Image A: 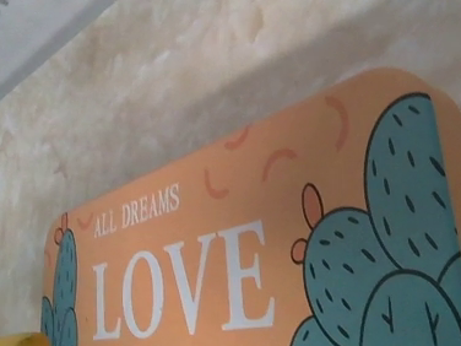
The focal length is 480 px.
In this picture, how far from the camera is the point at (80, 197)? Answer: 36.6 cm
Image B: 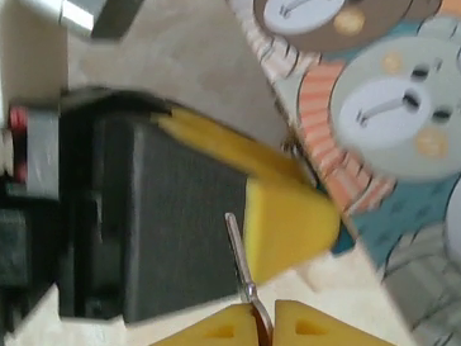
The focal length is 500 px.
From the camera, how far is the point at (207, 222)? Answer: 14.1 cm
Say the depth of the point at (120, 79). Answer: 34.9 cm
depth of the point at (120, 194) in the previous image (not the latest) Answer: 16.5 cm
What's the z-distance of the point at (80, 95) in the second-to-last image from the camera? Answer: 39.4 cm
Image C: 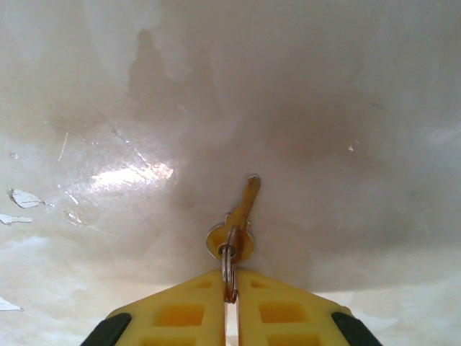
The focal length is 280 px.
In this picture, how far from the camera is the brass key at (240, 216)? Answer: 7.8 cm
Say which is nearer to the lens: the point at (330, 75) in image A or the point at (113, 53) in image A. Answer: the point at (330, 75) in image A
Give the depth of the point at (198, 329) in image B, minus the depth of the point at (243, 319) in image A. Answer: -2.9 cm
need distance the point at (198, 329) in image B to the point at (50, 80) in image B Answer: 11.2 cm
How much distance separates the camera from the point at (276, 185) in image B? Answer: 14.4 cm
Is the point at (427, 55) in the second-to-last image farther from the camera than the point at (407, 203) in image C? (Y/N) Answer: Y
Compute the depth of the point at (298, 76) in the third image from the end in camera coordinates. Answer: 21.4 cm
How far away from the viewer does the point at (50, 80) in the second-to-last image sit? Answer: 16.4 cm
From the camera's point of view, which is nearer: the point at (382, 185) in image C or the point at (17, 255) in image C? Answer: the point at (382, 185) in image C
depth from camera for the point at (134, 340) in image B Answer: 27.5 cm
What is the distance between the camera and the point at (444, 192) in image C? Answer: 7.1 cm
